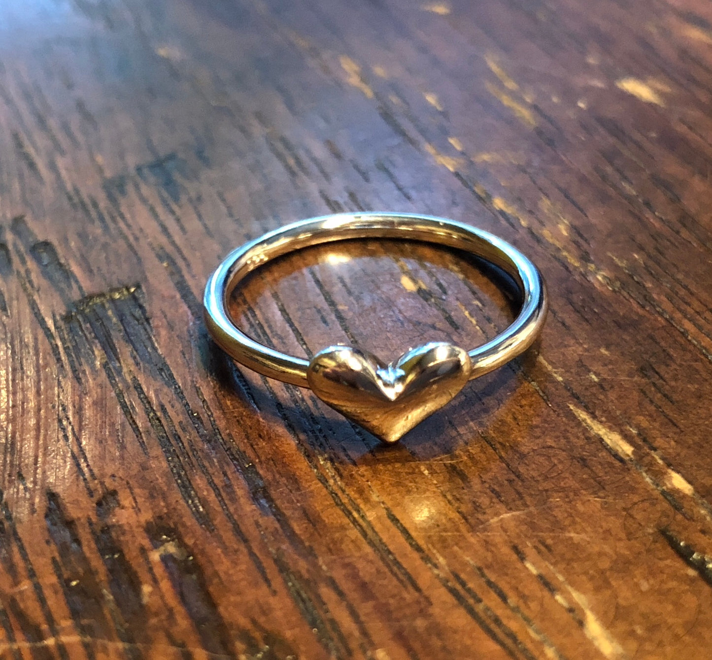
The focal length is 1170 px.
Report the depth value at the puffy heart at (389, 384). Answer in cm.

6.2 centimetres

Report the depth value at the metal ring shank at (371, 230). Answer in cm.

8.1 centimetres

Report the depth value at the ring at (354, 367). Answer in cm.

6.2 centimetres

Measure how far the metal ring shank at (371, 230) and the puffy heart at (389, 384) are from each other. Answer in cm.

2.1 centimetres

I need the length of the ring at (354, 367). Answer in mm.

19 millimetres

